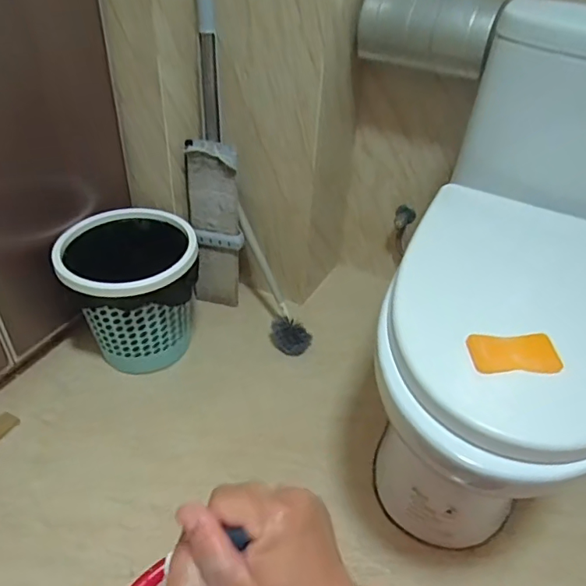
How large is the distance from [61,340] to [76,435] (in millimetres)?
239

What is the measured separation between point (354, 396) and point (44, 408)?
620 mm

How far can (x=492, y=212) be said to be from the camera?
87.6 centimetres

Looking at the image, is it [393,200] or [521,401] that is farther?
[393,200]

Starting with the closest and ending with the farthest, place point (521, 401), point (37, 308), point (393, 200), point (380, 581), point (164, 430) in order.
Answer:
1. point (380, 581)
2. point (521, 401)
3. point (164, 430)
4. point (37, 308)
5. point (393, 200)

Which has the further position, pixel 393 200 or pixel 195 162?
pixel 393 200

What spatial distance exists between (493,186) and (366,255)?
0.426 meters

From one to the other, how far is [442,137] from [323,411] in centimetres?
63.2

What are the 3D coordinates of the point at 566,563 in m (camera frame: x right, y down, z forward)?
(0.463, 0.457, 0.857)

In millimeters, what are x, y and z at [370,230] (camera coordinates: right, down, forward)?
(200, -162, 1303)

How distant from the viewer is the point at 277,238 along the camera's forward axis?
1.170 metres

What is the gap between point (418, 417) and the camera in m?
0.575

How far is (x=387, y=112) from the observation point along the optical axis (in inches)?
44.51

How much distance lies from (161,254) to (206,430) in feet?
1.282

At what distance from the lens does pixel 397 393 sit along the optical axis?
0.598m

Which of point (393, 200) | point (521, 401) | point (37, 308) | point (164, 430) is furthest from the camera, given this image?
point (393, 200)

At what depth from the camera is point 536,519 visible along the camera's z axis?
0.895 metres

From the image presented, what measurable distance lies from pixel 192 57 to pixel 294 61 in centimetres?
20.6

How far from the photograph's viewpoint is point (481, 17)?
0.854m

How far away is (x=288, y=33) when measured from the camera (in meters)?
0.923

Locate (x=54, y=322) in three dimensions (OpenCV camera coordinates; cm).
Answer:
(-53.4, 6.5, 113.0)

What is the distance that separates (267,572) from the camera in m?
0.294

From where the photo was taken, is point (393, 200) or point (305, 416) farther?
point (393, 200)
